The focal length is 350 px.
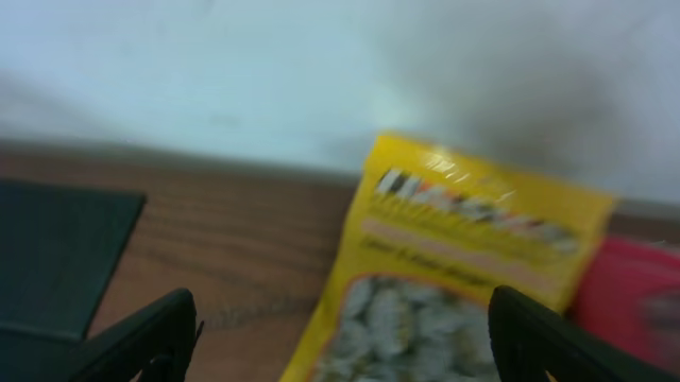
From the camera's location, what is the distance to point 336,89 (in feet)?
0.540

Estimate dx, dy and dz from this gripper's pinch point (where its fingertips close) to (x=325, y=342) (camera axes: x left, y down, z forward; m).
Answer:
(0.005, 0.034, 0.061)

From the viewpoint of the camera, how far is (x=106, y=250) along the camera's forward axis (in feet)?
0.591

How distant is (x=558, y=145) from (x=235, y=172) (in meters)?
0.174

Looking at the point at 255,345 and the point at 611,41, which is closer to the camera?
the point at 611,41

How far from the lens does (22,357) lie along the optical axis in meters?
0.153

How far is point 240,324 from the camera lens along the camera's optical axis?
16.3cm

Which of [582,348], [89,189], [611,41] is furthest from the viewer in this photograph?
[89,189]

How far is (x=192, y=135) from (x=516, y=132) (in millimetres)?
180

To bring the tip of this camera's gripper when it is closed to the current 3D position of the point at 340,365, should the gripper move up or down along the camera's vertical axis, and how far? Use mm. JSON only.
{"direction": "down", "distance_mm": 44}

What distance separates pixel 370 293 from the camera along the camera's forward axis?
16.2 centimetres

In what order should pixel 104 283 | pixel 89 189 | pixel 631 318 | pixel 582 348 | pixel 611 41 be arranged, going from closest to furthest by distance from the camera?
1. pixel 582 348
2. pixel 611 41
3. pixel 631 318
4. pixel 104 283
5. pixel 89 189

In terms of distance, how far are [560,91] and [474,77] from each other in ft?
0.122

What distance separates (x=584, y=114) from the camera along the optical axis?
0.154 m

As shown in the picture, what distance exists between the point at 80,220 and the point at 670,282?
11.64 inches

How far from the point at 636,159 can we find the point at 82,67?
28.8 cm

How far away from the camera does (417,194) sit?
171mm

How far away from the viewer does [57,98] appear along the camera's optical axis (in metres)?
0.202

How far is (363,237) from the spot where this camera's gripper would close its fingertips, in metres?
0.076

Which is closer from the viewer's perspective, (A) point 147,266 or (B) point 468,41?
(B) point 468,41

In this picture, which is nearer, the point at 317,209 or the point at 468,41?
the point at 468,41

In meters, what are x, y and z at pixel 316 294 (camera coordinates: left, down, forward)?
(0.010, 0.051, 0.168)

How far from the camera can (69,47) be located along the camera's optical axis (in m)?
0.170

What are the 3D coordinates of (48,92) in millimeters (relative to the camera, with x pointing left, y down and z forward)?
(168, -57, 199)

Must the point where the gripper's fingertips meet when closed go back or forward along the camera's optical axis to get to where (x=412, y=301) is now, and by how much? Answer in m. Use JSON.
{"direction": "forward", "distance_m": 0.065}

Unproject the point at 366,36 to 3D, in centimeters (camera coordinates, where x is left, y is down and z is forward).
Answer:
(-1.2, -6.2, 14.0)
